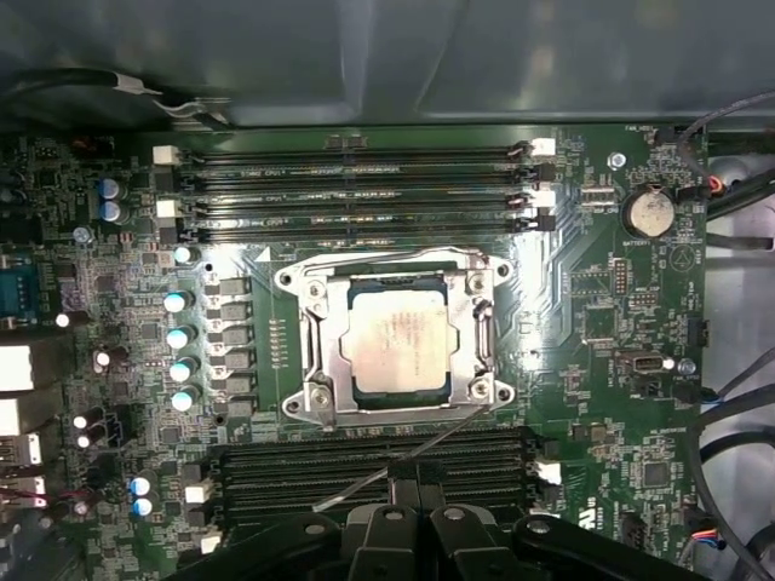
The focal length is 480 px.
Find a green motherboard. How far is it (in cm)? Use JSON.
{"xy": [202, 218], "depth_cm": 19.7}
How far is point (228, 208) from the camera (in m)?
0.201
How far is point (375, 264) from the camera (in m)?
0.208
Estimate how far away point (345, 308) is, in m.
0.203
